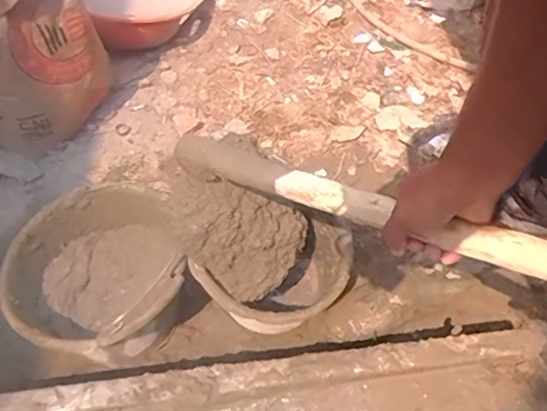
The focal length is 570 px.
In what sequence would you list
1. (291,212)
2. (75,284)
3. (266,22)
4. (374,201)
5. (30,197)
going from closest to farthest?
(374,201) < (291,212) < (75,284) < (30,197) < (266,22)

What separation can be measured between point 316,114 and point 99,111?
0.529 metres

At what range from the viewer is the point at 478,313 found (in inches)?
42.76

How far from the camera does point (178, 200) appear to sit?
82.0 cm

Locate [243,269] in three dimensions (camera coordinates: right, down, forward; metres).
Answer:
(-0.045, 0.097, 0.885)

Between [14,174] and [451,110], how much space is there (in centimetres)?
103.4

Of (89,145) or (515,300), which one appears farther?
(89,145)

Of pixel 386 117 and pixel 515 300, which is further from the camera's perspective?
pixel 386 117

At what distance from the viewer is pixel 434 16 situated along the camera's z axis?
5.195 feet

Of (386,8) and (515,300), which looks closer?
(515,300)

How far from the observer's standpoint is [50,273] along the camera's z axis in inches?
39.63

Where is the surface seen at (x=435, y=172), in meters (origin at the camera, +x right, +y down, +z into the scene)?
(0.150, -0.031, 0.528)

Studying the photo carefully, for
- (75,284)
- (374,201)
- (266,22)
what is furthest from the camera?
(266,22)

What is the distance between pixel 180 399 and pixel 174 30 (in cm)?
99.2

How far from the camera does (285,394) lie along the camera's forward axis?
35.33 inches

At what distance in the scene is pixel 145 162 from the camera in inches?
50.95

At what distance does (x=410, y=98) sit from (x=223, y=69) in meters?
0.491

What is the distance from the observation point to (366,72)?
1.468 m

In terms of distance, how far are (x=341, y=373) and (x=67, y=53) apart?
83.6 cm

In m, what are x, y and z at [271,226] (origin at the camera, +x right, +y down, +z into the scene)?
(-0.003, 0.031, 0.888)

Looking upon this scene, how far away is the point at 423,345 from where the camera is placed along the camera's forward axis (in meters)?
0.893

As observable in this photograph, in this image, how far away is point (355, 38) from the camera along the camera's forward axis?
1.541 metres

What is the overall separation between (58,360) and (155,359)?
16.4cm
